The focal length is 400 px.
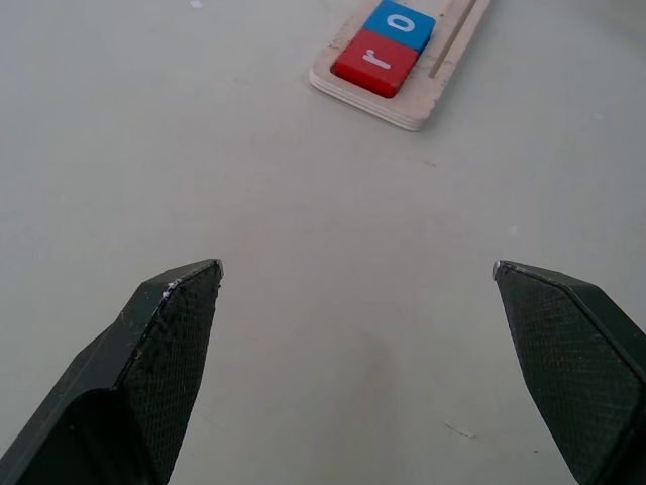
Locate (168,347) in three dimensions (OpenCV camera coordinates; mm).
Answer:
(-27, 18, 69)

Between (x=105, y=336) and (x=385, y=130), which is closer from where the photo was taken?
(x=105, y=336)

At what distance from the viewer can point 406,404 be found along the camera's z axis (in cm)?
12.3

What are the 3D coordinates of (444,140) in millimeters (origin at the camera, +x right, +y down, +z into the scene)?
(55, -47, 181)

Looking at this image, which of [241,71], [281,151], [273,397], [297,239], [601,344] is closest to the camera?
[601,344]

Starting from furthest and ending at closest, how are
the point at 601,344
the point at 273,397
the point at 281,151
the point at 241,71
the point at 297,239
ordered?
the point at 241,71
the point at 281,151
the point at 297,239
the point at 273,397
the point at 601,344

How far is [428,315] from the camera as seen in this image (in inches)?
5.44

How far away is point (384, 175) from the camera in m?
0.169

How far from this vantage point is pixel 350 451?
0.112m

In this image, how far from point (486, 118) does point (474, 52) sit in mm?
50

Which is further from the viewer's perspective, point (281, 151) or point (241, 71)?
point (241, 71)

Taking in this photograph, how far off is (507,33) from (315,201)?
0.533 ft

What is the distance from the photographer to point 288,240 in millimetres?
148

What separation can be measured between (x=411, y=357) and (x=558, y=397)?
0.059 m

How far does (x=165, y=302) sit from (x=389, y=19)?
0.192 metres

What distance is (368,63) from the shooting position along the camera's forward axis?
0.185 m

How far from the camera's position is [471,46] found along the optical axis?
21.5 cm

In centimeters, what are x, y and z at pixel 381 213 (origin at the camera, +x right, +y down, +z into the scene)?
(2.3, -1.2, 15.9)

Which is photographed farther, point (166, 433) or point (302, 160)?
point (302, 160)

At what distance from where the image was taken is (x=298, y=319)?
13.1cm

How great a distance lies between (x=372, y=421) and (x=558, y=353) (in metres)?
0.062

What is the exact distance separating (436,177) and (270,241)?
7.7cm

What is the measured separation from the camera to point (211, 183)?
0.157 m
